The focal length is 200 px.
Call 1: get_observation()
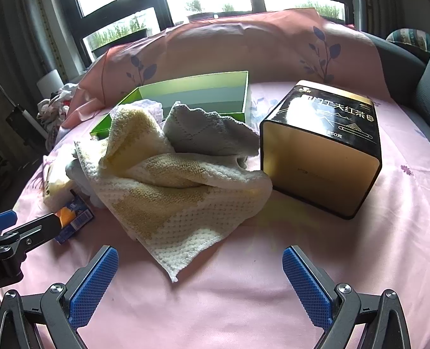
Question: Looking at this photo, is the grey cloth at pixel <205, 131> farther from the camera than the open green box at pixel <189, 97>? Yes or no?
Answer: No.

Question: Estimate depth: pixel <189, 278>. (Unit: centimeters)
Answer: 16.7

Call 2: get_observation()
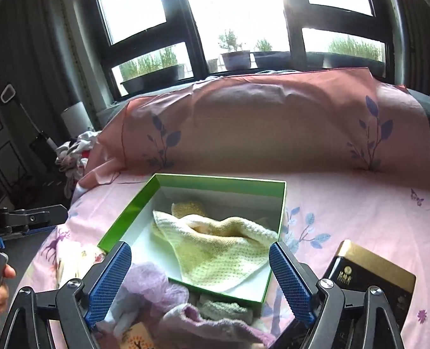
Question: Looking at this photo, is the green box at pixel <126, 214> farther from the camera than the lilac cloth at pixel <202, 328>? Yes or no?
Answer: Yes.

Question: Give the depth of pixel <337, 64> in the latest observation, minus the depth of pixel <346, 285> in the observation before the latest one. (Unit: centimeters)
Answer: 80.8

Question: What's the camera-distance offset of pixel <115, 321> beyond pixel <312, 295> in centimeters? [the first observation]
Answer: 6.4

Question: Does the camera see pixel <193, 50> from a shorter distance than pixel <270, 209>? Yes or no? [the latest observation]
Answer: No.

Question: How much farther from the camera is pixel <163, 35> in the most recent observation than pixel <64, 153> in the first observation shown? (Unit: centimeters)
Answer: 64.6

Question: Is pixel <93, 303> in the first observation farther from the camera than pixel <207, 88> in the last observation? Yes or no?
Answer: No.

